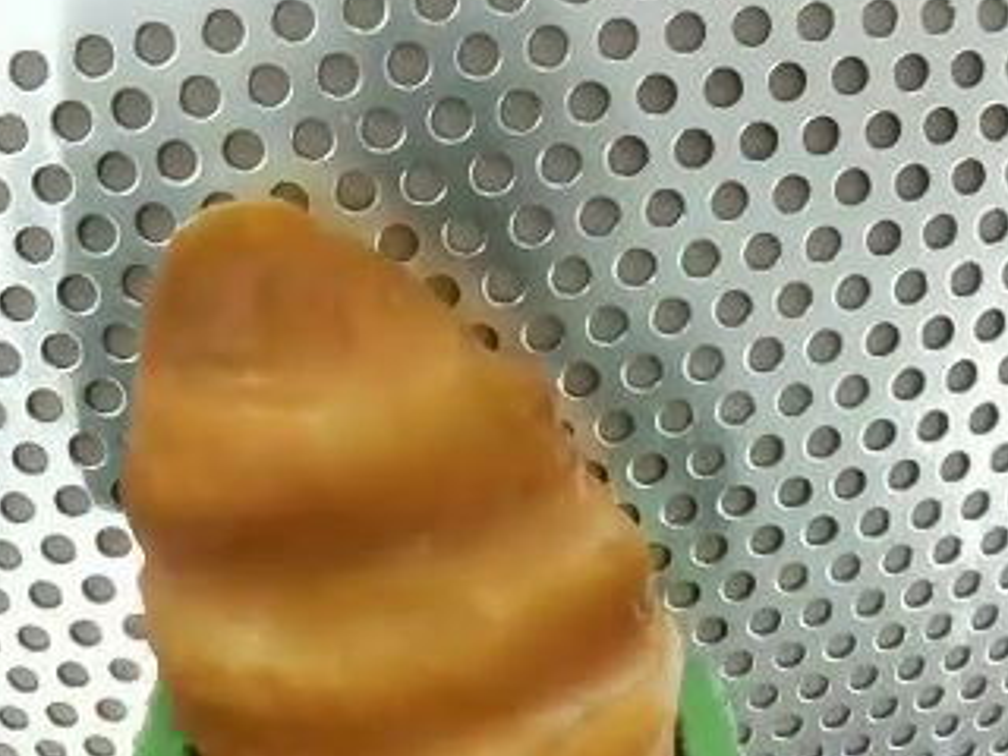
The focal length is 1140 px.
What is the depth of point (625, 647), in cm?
11.6
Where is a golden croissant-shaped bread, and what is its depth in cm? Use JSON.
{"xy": [417, 647], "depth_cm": 10.8}
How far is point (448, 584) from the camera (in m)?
0.108
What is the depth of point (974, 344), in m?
0.144
